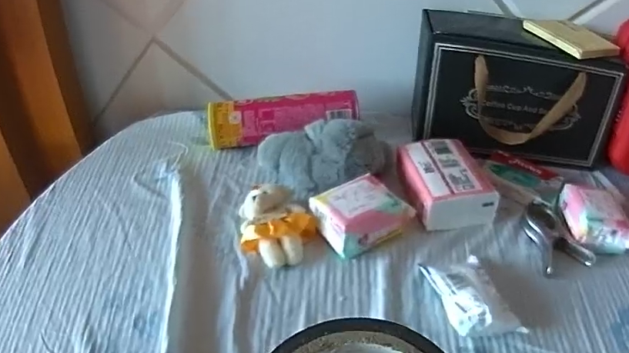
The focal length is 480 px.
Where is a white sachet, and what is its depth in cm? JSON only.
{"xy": [470, 298], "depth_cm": 44.6}
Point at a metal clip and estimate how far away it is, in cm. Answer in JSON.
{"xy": [554, 237], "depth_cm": 52.6}
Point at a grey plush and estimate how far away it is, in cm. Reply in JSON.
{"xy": [327, 156], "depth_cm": 55.9}
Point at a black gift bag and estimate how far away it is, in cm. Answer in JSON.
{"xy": [516, 98], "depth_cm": 58.4}
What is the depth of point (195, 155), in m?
0.640
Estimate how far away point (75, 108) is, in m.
0.652
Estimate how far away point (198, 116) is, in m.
0.687
